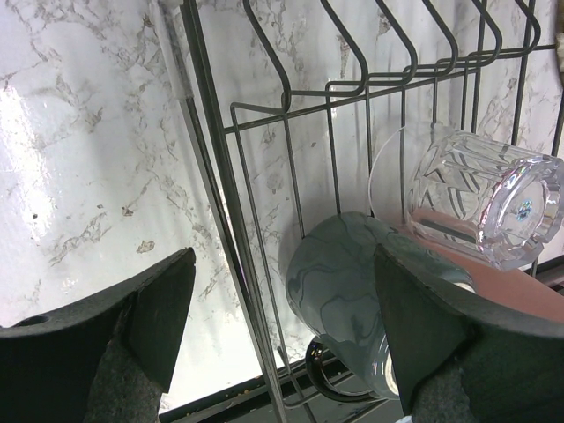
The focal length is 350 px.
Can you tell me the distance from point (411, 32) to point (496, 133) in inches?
5.73

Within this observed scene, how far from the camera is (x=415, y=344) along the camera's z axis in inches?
3.95

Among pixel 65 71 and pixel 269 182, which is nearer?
pixel 65 71

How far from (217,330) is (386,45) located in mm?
239

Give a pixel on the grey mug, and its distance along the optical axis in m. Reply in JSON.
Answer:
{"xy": [344, 282], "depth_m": 0.192}

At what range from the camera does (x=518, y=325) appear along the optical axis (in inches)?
2.58

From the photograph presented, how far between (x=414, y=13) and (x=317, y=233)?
16.9 cm

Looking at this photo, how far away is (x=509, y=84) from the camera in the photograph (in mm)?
310

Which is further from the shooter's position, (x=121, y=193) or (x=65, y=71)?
(x=121, y=193)

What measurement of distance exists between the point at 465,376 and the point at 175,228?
0.594ft

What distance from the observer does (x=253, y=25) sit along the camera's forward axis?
0.644 ft

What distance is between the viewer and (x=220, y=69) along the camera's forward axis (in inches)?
7.73

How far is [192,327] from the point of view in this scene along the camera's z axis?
0.245 m

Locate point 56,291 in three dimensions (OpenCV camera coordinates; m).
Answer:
(-0.132, 0.045, 0.196)

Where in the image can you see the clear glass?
(489, 207)

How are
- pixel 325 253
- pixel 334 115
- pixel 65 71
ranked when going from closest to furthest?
pixel 65 71 → pixel 325 253 → pixel 334 115

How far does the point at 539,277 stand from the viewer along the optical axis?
0.457m

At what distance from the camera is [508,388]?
0.060m

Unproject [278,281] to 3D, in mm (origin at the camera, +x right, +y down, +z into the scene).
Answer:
(-7, 53, 266)
